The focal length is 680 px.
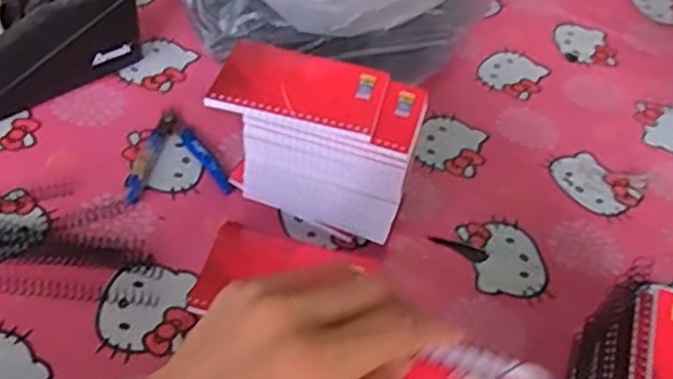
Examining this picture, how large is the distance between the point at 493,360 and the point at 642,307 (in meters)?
0.190

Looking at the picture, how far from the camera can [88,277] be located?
54.2cm

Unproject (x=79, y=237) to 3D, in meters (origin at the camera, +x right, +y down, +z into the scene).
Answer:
(-0.213, 0.040, 0.567)

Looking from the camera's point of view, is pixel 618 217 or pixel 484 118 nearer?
pixel 618 217

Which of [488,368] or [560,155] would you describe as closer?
[488,368]

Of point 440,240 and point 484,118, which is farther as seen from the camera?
point 484,118

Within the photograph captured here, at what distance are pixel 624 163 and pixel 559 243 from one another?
14.9 centimetres

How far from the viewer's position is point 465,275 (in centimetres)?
58.8

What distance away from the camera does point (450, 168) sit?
0.676m

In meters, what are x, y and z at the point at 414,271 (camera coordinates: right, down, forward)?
(0.066, 0.070, 0.582)

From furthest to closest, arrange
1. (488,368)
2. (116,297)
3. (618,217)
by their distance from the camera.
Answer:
(618,217) → (116,297) → (488,368)

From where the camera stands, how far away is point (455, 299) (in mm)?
569

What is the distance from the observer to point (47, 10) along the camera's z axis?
24.71 inches

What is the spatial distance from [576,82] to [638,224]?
0.701 feet

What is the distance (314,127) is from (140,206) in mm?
184

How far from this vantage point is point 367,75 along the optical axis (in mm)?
565

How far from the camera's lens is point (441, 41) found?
0.723 metres

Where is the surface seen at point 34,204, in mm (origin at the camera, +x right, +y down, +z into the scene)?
(-258, 13, 586)

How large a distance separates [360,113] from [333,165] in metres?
0.046

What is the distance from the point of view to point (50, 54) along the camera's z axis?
644 mm

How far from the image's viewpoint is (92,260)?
554 mm

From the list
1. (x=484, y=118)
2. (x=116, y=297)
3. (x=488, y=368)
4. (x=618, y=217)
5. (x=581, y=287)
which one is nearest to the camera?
(x=488, y=368)

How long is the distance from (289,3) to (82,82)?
0.830ft
